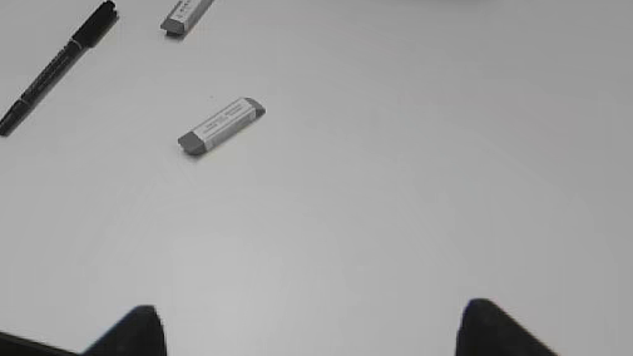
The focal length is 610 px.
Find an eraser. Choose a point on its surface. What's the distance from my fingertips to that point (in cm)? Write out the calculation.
Where the fingertips would meet: at (314, 351), depth ≈ 12.1 cm
Eraser: at (232, 119), depth ≈ 41.8 cm
Forward = object depth − fingertip depth = 41.8 − 12.1 = 29.7 cm
Right of the fingertips ≈ -5.8 cm
Down from the fingertips ≈ -9.6 cm
Straight-line distance = √(forward² + right² + down²) = √(29.7² + (-5.8)² + (-9.6)²) = 31.7 cm
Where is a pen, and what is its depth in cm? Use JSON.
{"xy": [98, 23], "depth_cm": 46.9}
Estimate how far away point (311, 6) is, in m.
0.489
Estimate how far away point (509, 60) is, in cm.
45.5
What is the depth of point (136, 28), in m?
0.479
